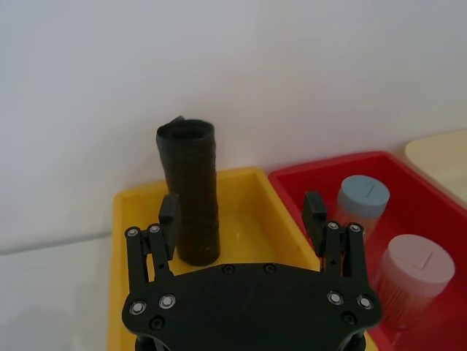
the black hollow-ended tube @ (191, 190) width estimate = 5 centimeters.
